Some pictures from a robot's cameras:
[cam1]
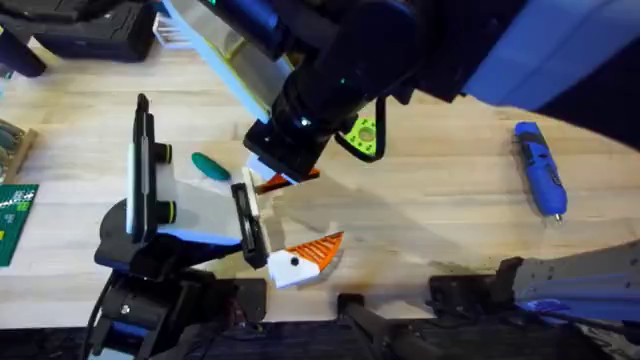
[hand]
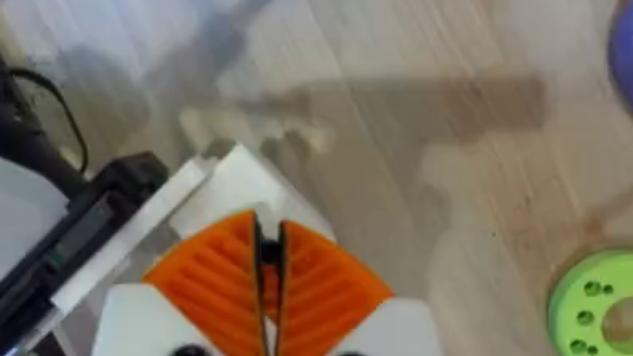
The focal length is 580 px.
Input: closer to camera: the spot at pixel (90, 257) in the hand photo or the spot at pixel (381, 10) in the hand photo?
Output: the spot at pixel (90, 257) in the hand photo
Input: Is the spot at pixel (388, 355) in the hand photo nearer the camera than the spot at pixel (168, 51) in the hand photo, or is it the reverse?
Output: the spot at pixel (388, 355) in the hand photo
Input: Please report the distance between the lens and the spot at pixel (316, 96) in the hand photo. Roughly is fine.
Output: 376 mm
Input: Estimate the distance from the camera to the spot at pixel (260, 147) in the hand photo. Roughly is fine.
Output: 381 mm
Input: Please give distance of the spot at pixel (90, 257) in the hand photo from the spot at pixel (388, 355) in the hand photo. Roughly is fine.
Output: 119 mm
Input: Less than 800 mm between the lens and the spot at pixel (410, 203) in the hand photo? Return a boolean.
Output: true
